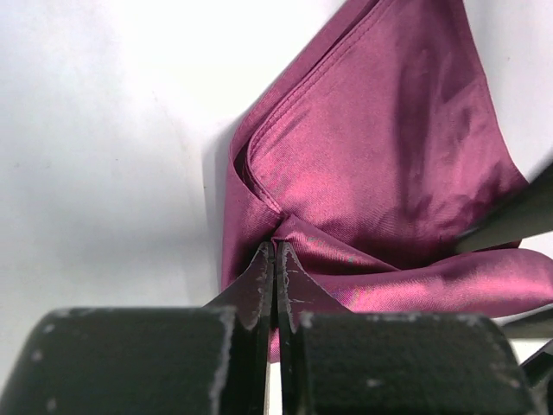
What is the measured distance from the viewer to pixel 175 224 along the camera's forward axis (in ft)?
0.430

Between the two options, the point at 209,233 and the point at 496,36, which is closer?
the point at 209,233

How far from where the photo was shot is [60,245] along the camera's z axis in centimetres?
11.2

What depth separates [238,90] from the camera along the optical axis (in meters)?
0.135

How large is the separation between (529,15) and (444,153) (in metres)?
0.127

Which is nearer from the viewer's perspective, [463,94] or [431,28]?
[431,28]

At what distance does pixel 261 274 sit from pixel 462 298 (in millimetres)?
143

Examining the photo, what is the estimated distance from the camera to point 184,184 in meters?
0.130

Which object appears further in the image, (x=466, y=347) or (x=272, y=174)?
(x=272, y=174)

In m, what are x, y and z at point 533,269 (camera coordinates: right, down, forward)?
(0.170, 0.042, 0.218)

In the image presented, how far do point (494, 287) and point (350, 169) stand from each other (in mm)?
119

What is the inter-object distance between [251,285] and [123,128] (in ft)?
0.235

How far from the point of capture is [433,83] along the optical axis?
0.192m

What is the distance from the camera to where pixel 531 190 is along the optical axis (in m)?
0.151

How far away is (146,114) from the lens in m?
0.119

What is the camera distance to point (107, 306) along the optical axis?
0.122 metres

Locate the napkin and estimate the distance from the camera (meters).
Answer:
[388, 164], 0.186 meters

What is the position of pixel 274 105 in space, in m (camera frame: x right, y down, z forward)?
(-0.002, -0.044, 0.143)
